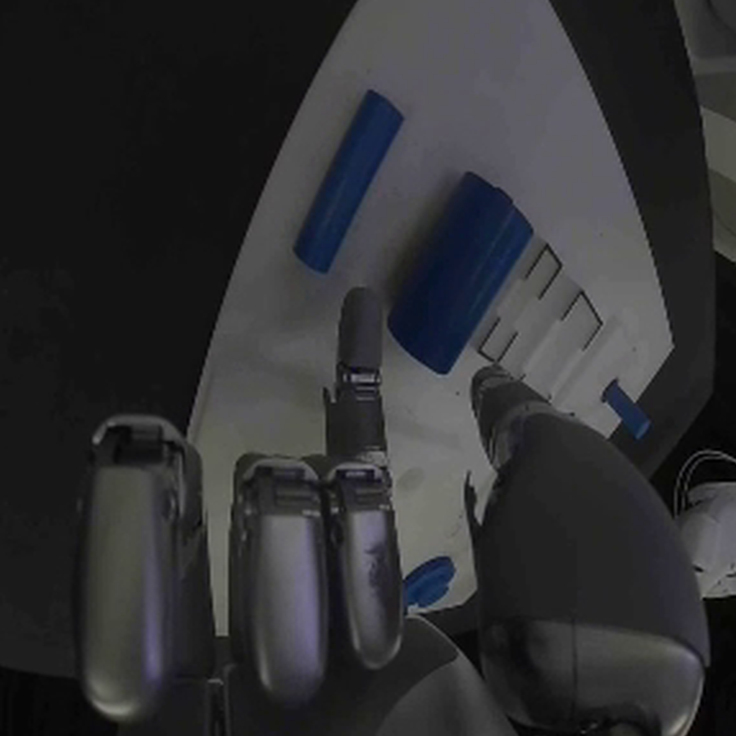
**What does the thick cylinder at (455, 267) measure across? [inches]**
1.2

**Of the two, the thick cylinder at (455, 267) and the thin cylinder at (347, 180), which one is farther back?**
thick cylinder

